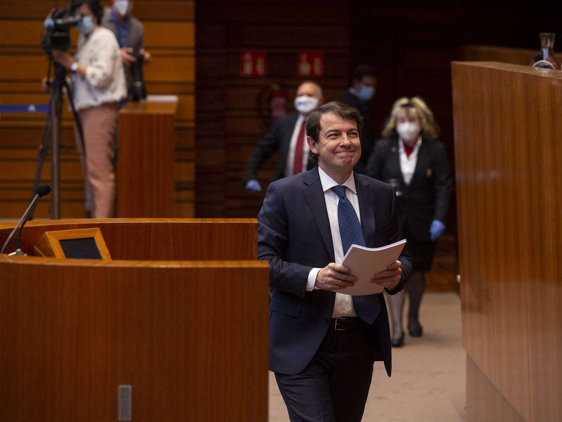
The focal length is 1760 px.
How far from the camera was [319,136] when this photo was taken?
5695 mm

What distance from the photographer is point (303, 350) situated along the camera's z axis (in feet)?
18.0

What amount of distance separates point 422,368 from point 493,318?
324 centimetres

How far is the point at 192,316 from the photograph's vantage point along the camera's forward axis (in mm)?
4170

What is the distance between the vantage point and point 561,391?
581cm

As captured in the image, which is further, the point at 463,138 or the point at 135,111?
the point at 135,111

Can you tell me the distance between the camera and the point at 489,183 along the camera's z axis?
775 centimetres

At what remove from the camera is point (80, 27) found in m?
12.4

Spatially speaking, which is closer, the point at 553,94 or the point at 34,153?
the point at 553,94

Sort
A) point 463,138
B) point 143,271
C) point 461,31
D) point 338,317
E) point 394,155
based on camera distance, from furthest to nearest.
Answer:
1. point 461,31
2. point 394,155
3. point 463,138
4. point 338,317
5. point 143,271

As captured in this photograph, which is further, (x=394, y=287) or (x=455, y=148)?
(x=455, y=148)

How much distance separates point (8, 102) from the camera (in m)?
16.0

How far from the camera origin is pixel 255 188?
40.9ft

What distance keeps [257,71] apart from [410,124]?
7681mm

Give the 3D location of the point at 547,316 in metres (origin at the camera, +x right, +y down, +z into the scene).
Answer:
(0.93, 0.37, 6.14)

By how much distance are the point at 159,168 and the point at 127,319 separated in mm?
8299

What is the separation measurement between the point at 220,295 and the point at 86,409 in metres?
0.43

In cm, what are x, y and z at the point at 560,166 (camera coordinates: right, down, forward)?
(91, -15, 573)

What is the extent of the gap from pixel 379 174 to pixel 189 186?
4.41 m

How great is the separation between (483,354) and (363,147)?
5007 millimetres

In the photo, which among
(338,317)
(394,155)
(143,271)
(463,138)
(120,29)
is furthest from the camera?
(120,29)

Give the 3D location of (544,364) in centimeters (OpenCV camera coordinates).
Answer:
(93, 54, 620)

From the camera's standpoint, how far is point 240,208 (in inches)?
773
